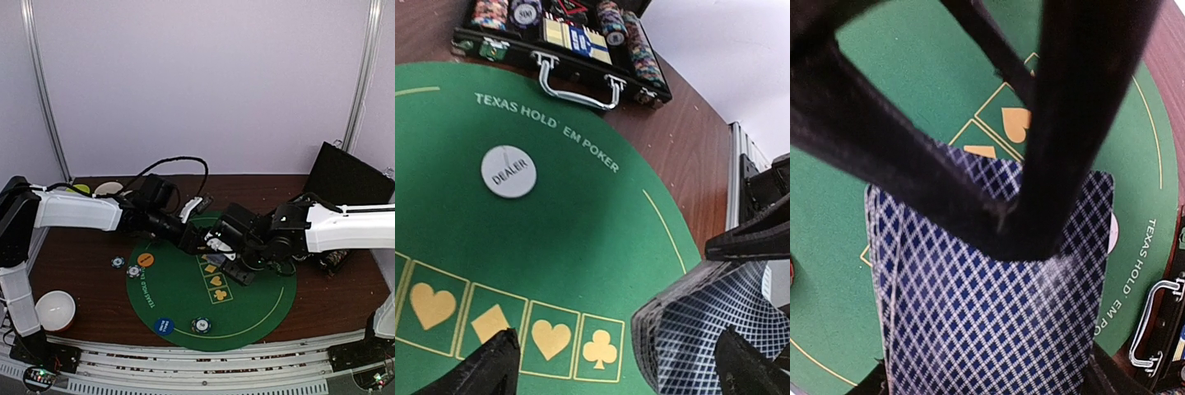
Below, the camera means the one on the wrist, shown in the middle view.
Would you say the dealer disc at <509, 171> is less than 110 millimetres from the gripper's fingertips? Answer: no
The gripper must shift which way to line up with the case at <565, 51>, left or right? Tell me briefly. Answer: Left!
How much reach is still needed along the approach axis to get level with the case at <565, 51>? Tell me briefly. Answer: 249 millimetres forward.
